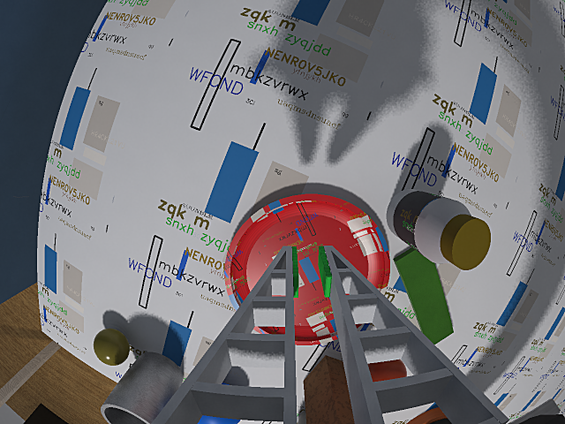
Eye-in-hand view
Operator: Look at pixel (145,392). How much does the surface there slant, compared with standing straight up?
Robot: approx. 1°
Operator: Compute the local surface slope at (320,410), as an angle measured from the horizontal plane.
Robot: approx. 90°
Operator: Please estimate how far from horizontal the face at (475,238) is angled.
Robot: approx. 0°
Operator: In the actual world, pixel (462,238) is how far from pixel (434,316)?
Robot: approx. 14.2cm
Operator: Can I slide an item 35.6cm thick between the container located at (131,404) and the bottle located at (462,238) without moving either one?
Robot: no
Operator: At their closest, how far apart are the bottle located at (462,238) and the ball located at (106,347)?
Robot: approx. 27.6cm
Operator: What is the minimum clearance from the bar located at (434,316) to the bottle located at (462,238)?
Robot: approx. 0.8cm
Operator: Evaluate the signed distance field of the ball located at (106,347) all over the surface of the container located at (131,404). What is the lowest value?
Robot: approx. 0.8cm
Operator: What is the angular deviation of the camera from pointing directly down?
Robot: approx. 11°
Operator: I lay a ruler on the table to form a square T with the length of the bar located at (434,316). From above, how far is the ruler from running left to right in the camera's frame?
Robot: approx. 32°
